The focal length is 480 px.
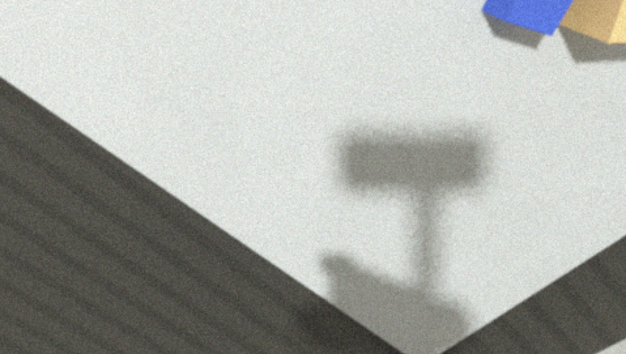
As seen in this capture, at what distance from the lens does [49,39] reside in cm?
21.8

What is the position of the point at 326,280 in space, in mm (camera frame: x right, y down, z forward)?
(7, 68, 317)

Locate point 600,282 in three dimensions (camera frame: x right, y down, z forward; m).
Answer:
(0.188, 0.071, 0.349)

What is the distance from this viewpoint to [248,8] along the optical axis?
22.6 cm

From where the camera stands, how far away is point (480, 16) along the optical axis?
0.802 feet

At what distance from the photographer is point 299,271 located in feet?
1.018

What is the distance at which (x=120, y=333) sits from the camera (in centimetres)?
32.1

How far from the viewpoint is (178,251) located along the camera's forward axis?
0.957ft

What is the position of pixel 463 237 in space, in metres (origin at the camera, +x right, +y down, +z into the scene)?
(0.091, 0.038, 0.313)

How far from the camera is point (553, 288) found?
346mm

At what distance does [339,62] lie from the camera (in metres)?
0.245

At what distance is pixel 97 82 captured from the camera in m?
0.232
